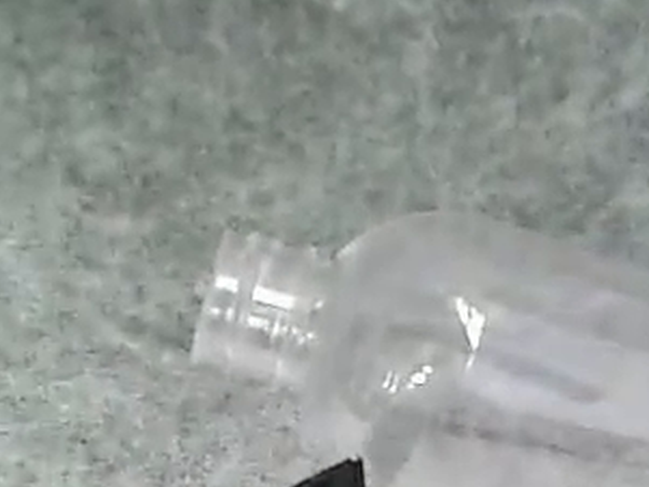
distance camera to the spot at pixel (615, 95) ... 13 centimeters.
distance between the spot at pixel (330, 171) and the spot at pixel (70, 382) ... 6 centimeters.
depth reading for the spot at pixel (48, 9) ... 13 centimeters.
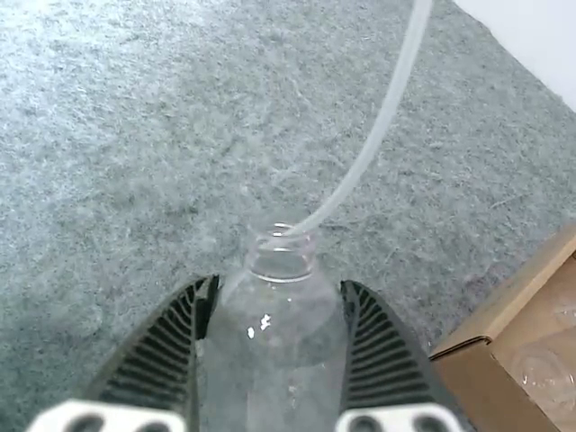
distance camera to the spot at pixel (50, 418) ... 7 centimeters.
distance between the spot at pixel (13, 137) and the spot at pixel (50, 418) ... 21 centimeters.
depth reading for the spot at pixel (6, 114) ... 23 centimeters.
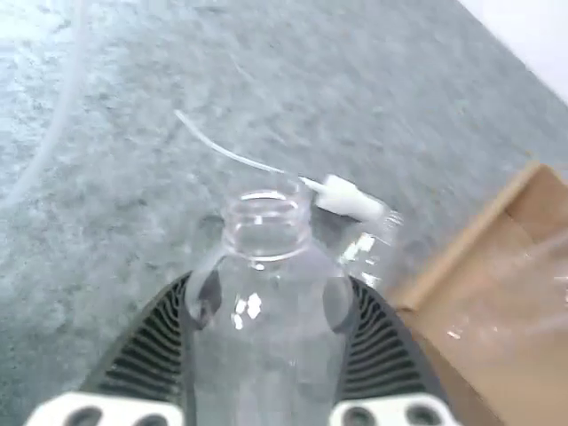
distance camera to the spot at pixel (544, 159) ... 33 centimeters.
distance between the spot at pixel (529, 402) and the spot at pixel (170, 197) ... 24 centimeters.
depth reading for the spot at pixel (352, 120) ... 30 centimeters.
